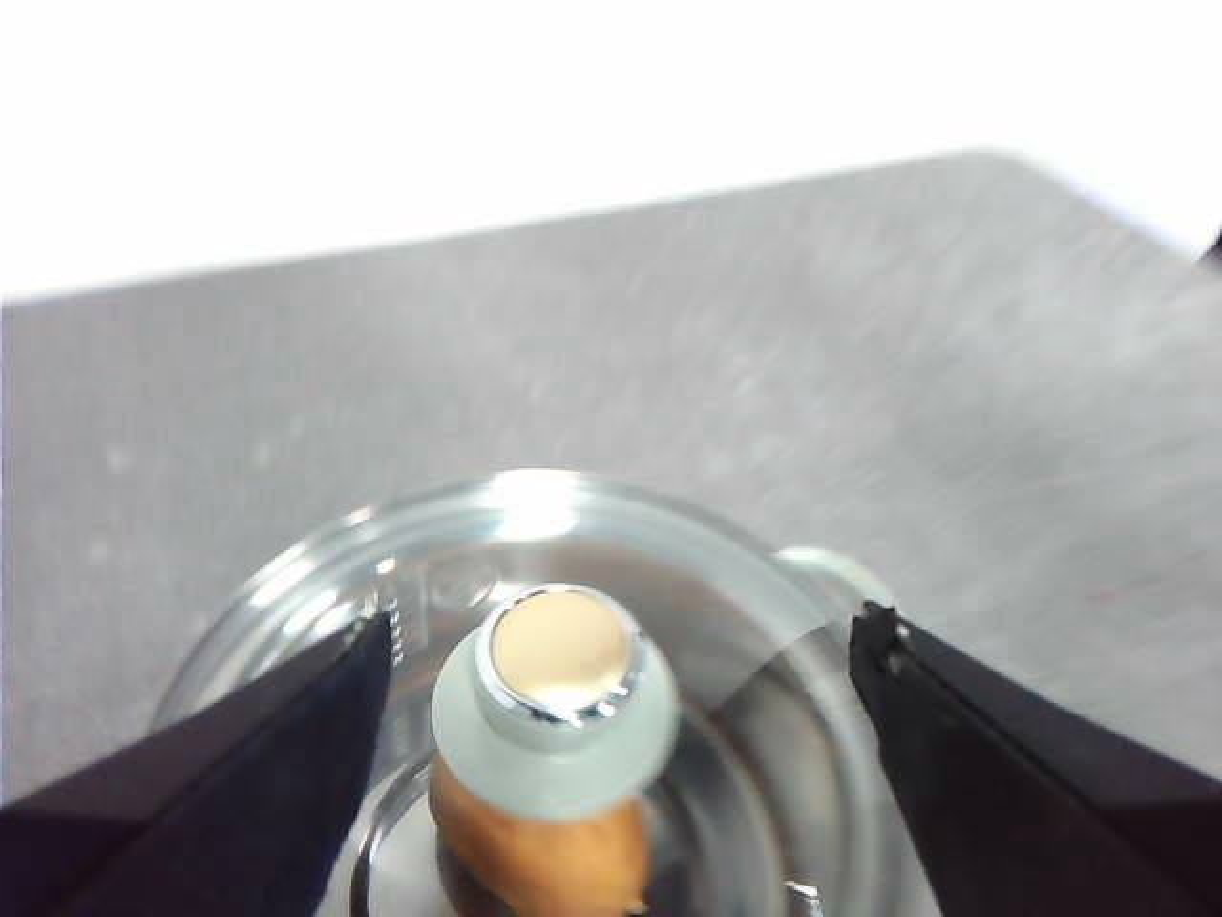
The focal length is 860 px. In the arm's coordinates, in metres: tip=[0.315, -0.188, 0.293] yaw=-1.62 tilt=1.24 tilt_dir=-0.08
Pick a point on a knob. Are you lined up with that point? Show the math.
Knob: at (554, 690)
Where the gripper would land, going straight down: below the picture
Gap right in the picture ~ -0.010 m
Gap up in the picture ~ 0.051 m
Picture right, in the arm's axes = (cos(yaw), sin(yaw)) = (cos(-1.62), sin(-1.62)) = (-0.049, -0.999)
Picture up, in the arm's axes = (-sin(yaw), cos(yaw)) = (0.999, -0.049)
Move = gap right * picture right + gap up * picture up = -0.010 * (-0.049, -0.999) + 0.051 * (0.999, -0.049) = (0.051, 0.007) m
Target = tip + move = (0.315, -0.188) + (0.051, 0.007) = (0.366, -0.181) m
Distance to move = sqrt(0.051**2 + 0.007**2) = 0.051 m
Lined up (within 0.02 m)? 0.051 >= 0.02, so no
